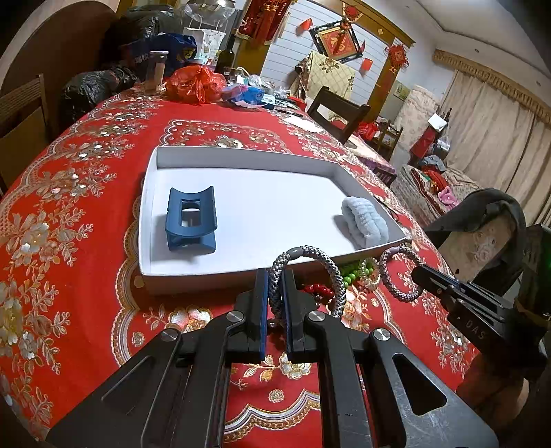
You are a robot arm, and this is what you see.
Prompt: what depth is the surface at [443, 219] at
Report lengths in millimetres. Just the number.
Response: 892

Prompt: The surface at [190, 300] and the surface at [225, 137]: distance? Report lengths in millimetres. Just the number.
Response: 364

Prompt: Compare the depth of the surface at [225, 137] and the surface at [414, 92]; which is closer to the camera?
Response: surface at [225, 137]

